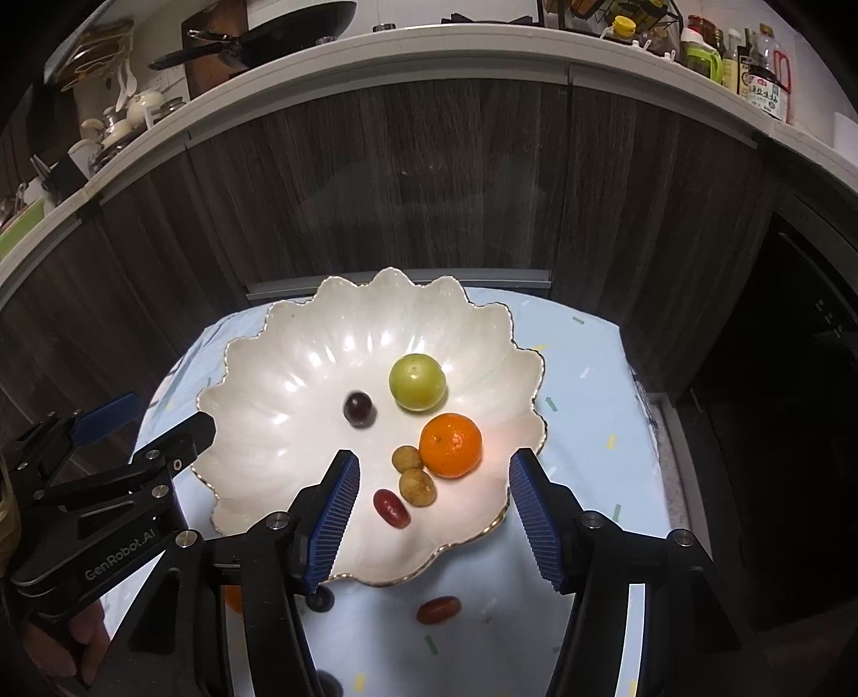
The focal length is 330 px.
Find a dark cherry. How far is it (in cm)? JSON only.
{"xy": [359, 410], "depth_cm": 26.5}
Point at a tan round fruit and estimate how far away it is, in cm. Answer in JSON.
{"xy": [418, 490], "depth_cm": 21.9}
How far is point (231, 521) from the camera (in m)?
0.18
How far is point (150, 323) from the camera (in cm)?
64.9
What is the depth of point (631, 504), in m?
0.21
